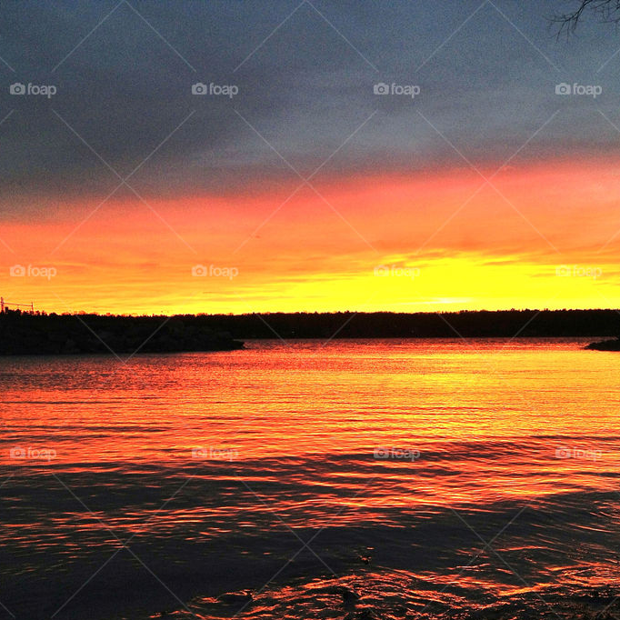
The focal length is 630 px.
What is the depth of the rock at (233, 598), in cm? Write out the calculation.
Opposite edges: (218, 599), (252, 597)
Physical span ≈ 36.5 cm
Span in pixels = sqrt((252 - 218)^2 + (599 - 597)^2) = 34 px
Depth = focal length * physical span / span in pixels = 630 * 36.5 / 34 = 676.3 cm
